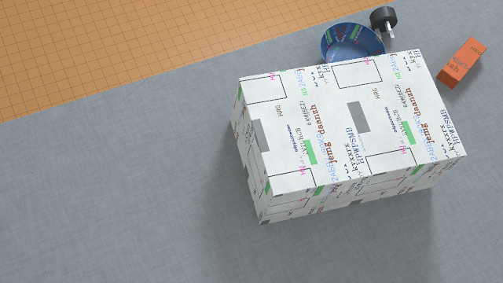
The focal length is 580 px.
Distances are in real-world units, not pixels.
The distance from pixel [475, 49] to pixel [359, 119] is 31.5 cm.
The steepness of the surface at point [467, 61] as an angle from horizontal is 0 degrees.
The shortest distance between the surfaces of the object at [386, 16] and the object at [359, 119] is 9.0 cm.
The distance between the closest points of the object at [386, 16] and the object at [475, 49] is 9.1 cm.
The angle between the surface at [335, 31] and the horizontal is 62 degrees.
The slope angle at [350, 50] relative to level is 0 degrees.
